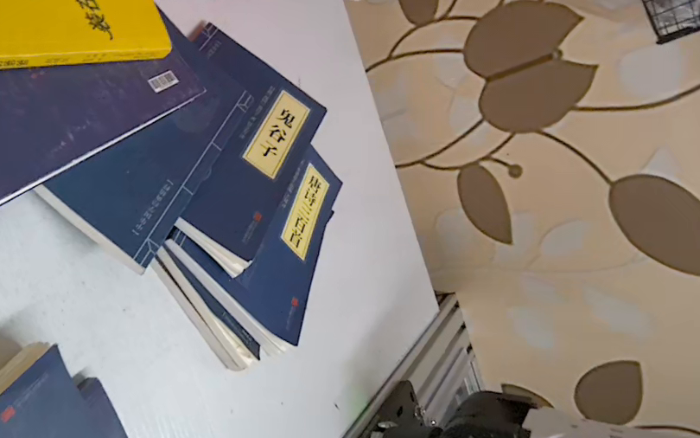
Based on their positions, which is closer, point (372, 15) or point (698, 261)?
point (698, 261)

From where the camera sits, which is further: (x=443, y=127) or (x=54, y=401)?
(x=443, y=127)

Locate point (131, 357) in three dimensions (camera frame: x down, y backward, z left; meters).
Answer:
(0.085, -0.369, 0.146)

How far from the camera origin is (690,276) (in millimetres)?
737

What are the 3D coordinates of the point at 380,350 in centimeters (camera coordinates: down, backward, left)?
(13.1, -64.9, -2.7)

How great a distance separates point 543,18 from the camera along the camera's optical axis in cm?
73.1

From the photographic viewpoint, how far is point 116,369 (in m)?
0.357

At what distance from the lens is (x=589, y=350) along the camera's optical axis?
80.7 centimetres

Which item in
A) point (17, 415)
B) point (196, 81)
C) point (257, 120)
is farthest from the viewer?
point (257, 120)

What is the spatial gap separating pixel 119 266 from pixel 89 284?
0.087 feet

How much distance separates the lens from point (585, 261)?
2.560 feet

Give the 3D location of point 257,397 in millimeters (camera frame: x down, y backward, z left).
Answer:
(133, -466, 77)

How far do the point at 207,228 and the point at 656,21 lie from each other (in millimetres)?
452

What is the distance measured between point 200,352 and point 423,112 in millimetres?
503

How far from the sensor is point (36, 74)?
0.314m

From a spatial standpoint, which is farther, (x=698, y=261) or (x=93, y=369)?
(x=698, y=261)

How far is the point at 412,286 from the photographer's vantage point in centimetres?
74.4

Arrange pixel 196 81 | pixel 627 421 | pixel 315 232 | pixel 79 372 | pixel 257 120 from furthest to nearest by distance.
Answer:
pixel 627 421 > pixel 315 232 > pixel 257 120 > pixel 196 81 > pixel 79 372

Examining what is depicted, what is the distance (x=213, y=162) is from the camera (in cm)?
41.2

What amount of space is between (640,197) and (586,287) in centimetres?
12.2

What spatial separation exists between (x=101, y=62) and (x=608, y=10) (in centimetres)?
58.0

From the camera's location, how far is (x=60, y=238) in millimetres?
337

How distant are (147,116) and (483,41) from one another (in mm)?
517
